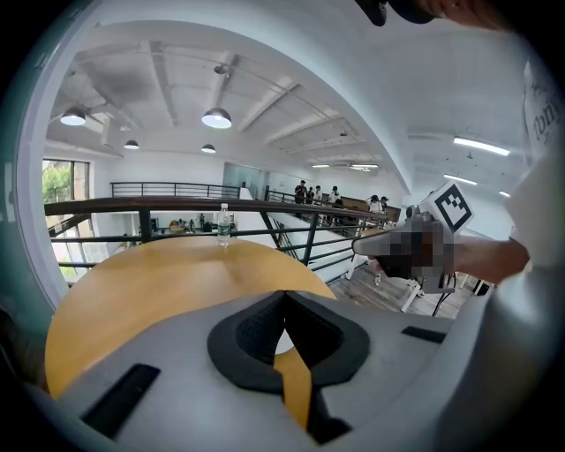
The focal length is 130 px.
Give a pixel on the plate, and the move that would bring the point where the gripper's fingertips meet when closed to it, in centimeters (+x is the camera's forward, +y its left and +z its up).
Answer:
(283,342), offset (14.7, 0.5, -22.9)

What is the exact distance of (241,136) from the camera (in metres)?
5.537

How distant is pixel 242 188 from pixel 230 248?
5936 mm

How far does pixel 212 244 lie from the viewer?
0.706 metres

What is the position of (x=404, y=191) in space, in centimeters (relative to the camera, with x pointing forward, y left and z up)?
(452.9, -535.2, 148.0)

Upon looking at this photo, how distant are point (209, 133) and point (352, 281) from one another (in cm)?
710.3

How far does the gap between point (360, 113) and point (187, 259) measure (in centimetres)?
215.3

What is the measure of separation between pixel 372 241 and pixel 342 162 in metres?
7.091

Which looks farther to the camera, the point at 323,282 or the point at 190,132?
the point at 190,132

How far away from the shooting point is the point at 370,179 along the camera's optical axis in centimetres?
547.2

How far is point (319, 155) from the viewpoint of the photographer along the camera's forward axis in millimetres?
6379

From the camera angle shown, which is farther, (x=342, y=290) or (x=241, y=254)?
(x=342, y=290)

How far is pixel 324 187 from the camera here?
22.188 ft

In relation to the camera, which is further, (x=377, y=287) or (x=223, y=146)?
(x=223, y=146)

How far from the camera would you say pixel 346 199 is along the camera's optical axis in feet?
20.062

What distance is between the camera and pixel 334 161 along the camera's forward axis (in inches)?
240.71

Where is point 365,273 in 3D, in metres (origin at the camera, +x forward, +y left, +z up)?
(2.067, -1.483, -0.862)

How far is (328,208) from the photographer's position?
140.5 cm
